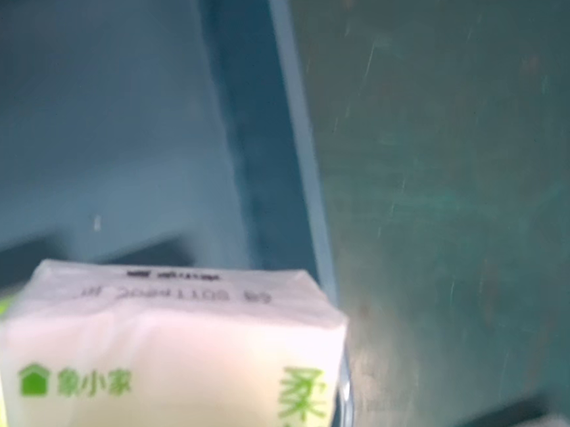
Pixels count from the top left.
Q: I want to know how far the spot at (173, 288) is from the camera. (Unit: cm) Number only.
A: 6.7
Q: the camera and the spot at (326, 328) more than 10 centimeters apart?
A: no
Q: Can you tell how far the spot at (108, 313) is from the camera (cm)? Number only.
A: 5.7
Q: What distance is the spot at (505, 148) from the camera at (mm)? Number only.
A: 253
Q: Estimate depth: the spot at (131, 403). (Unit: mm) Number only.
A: 59
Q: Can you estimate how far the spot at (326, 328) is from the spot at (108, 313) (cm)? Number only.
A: 3.0
